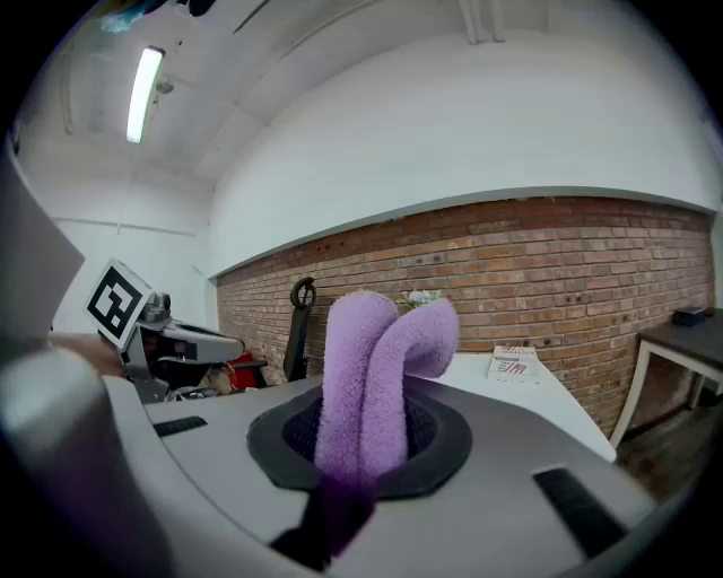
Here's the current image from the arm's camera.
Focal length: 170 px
how far away is the point at [254, 252] from the camera in this shot
Measure in m.
The camera's distance to the point at [254, 252] comes out to 1.29 meters.
Which is nearest the camera out of the point at [366, 322] and the point at [238, 327]?
Of the point at [366, 322] and the point at [238, 327], the shallower in depth is the point at [366, 322].
Determine whether the point at [472, 208] is positioned at a distance of less than 0.44 meters from the camera. Reply YES or NO.
NO.
Tell me if the point at [251, 236] is farther away than the point at [468, 154]. Reply YES or NO.
YES.
Camera distance of the point at [253, 182] (m)?
The point at [253, 182] lies at roughly 1.39 meters from the camera.
